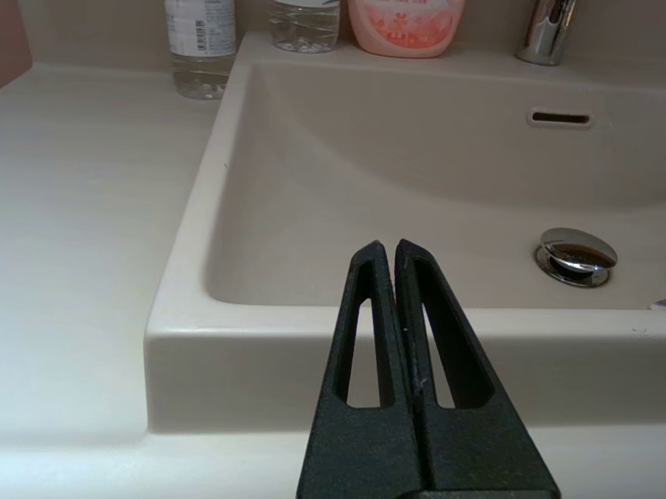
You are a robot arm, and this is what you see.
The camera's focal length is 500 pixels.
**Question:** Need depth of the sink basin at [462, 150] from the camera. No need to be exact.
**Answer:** 0.47 metres

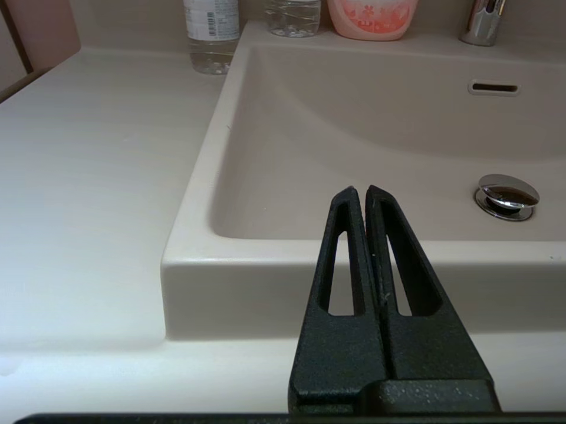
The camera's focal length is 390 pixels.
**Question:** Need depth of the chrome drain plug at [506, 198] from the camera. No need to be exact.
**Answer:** 0.41 metres

